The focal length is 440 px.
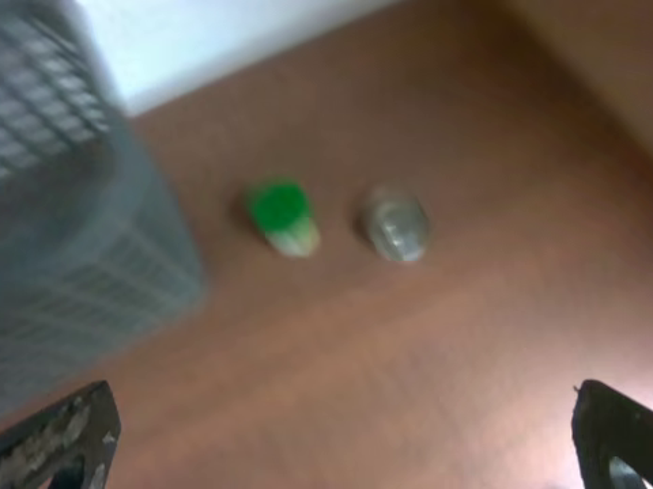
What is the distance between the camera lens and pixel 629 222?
0.542 metres

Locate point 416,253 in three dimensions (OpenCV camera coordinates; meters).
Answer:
(0.116, 0.011, 0.557)

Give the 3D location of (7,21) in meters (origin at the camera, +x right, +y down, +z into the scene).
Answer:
(-0.297, -0.209, 0.423)

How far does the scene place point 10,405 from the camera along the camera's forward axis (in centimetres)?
51.8

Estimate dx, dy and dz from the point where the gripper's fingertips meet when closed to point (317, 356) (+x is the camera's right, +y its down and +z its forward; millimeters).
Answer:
(-14, 100, 435)

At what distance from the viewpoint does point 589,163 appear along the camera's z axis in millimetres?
579

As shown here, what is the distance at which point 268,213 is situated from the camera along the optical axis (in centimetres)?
51.7

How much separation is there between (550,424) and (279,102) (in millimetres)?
566

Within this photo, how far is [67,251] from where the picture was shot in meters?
0.339

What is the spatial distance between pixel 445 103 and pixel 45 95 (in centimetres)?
50.9

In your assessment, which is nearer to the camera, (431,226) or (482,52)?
(431,226)

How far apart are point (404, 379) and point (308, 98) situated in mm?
435

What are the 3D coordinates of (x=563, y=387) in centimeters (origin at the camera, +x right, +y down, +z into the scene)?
(26.8, 16.2, 48.1)

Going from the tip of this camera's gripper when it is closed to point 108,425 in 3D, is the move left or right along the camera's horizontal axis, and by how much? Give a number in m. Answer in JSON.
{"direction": "left", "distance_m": 0.051}

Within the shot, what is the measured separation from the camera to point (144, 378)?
1.790ft

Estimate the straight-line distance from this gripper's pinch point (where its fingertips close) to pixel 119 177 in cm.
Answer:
28.4

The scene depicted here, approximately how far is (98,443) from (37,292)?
310mm

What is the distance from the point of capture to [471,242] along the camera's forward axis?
559 mm

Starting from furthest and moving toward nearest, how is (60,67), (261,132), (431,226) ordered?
(261,132), (431,226), (60,67)

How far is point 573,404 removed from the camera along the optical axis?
47.4 centimetres

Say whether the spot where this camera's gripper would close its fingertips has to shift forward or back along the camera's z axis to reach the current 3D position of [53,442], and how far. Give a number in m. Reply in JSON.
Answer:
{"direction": "back", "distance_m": 0.018}

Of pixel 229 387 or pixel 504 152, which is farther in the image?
pixel 504 152

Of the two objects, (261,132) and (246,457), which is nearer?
(246,457)

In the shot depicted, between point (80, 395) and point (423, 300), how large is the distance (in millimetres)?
484

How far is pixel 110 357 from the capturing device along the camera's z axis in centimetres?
56.1

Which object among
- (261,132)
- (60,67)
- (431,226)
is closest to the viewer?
(60,67)

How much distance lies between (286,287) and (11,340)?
0.285 m
